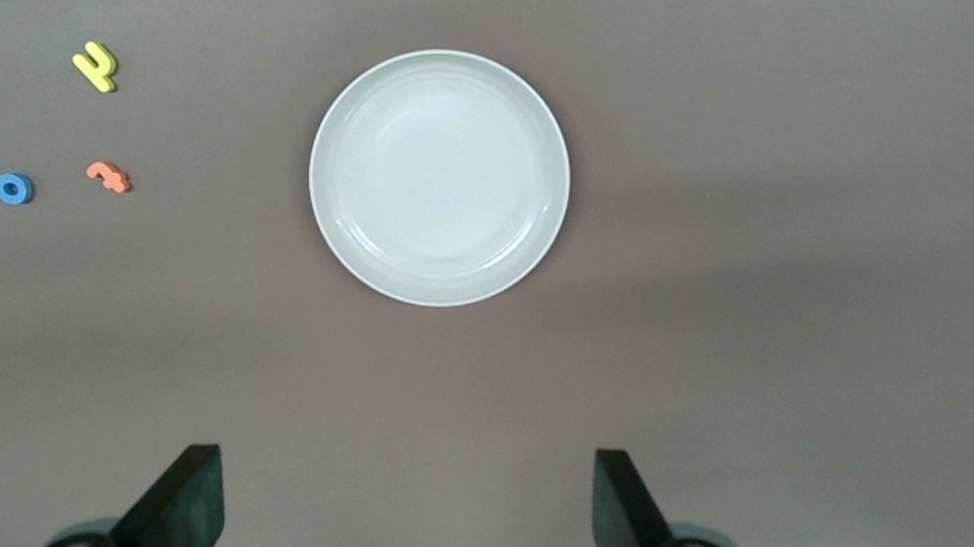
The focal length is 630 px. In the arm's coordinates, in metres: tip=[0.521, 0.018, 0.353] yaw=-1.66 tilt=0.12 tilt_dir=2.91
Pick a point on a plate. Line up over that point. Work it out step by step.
Plate: at (442, 172)
Where the gripper would land: (444, 205)
Gap right in the picture ≈ -0.001 m
Gap up in the picture ≈ 0.027 m
Picture right, in the arm's axes = (cos(yaw), sin(yaw)) = (cos(-1.66), sin(-1.66)) = (-0.089, -0.996)
Picture up, in the arm's axes = (-sin(yaw), cos(yaw)) = (0.996, -0.089)
Move = gap right × picture right + gap up × picture up = -0.001 × (-0.089, -0.996) + 0.027 × (0.996, -0.089) = (0.027, -0.001) m
Goal = tip + move = (0.521, 0.018) + (0.027, -0.001) = (0.548, 0.017) m
Length of the move = √(0.027² + (-0.001)²) = 0.027 m
Lined up before moving (within 0.02 m)? 0.027 ≥ 0.02, so no
